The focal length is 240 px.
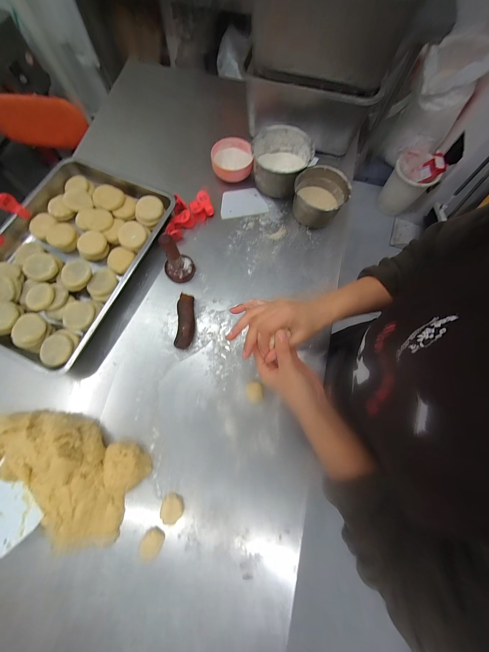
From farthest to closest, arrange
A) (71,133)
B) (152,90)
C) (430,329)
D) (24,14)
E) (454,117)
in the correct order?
(454,117)
(24,14)
(152,90)
(71,133)
(430,329)

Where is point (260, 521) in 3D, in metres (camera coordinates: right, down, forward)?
(0.029, 0.359, 0.434)

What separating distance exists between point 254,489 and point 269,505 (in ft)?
0.12

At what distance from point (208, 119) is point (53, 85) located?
0.98 metres

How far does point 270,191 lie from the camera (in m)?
0.63

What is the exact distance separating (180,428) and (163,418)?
0.04 metres

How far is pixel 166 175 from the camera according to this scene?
1333 millimetres

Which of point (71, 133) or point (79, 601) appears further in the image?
point (71, 133)

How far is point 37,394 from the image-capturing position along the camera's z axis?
1.653 ft

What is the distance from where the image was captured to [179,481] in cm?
45.4

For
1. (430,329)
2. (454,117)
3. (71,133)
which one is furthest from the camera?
(454,117)

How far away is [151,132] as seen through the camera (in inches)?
43.05

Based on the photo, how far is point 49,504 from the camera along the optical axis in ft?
1.33

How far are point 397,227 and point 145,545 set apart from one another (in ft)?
6.39

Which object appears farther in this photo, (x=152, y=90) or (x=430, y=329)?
(x=152, y=90)

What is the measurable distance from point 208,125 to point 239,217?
748 millimetres

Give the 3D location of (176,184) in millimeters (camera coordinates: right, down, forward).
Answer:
(-401, -834, 1392)

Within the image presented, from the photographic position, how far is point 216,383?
0.50 m

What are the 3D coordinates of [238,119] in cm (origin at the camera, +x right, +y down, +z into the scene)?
(-2.6, -89.1, 101.9)

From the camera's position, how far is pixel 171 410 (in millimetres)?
488

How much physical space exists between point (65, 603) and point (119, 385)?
1.215ft

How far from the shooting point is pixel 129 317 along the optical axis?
21.93 inches

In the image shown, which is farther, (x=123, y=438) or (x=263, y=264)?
(x=263, y=264)
